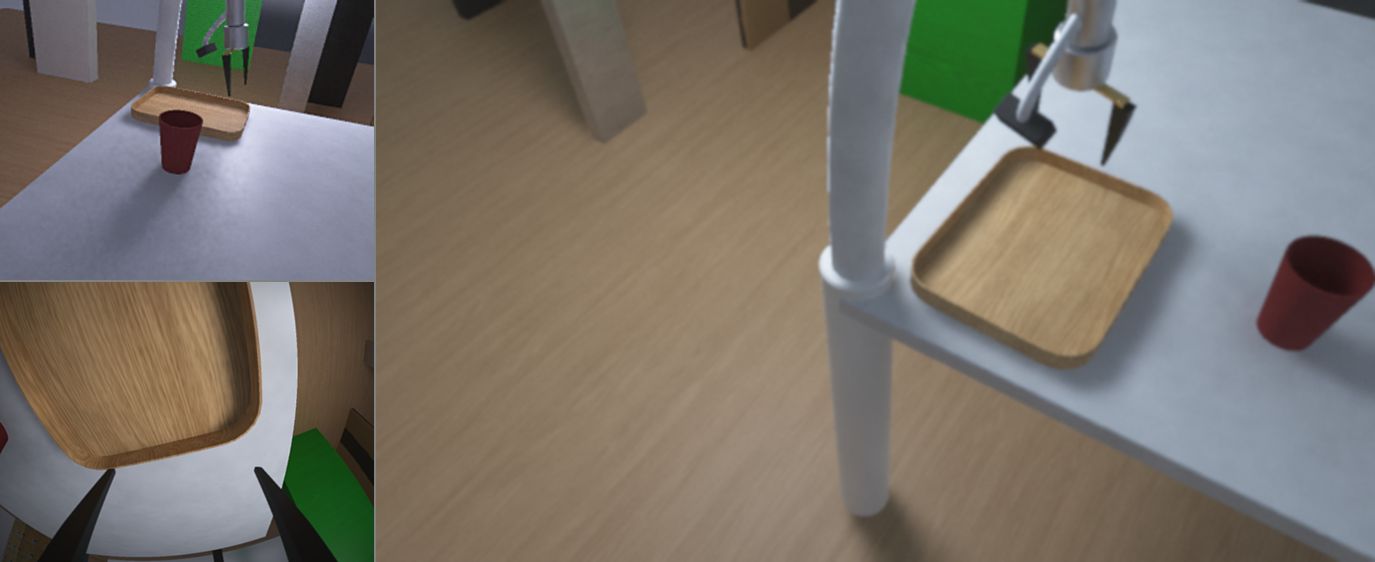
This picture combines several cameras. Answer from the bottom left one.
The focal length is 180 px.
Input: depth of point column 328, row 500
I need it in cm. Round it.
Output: 69
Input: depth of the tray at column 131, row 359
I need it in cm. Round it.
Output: 15
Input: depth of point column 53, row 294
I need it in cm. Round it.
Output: 10
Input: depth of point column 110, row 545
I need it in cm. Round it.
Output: 51
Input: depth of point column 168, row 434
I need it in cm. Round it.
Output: 20
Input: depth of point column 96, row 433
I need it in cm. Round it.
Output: 19
